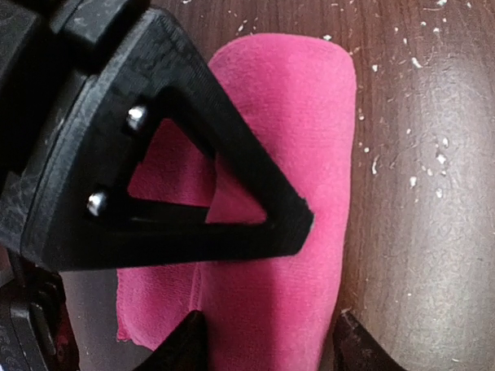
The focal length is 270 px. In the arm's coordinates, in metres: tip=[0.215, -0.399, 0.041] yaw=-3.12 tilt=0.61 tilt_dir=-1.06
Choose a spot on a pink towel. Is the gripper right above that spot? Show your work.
Pink towel: pixel (256, 321)
Spot straight below the gripper: (270, 325)
Gap right in the image ≈ -0.004 m
Gap up in the image ≈ 0.004 m
Image right, in the arm's axes = (cos(yaw), sin(yaw)) = (cos(-3.12), sin(-3.12)) = (-1.000, -0.022)
Image up, in the arm's axes = (-sin(yaw), cos(yaw)) = (0.022, -1.000)
Move = gap right × image right + gap up × image up = -0.004 × (-1.000, -0.022) + 0.004 × (0.022, -1.000) = (0.004, -0.004) m
New position = tip + move = (0.215, -0.399) + (0.004, -0.004) = (0.219, -0.403) m
Length of the move = √(0.004² + (-0.004)²) = 0.006 m
Lined up (within 0.02 m)? 0.006 < 0.02, so yes
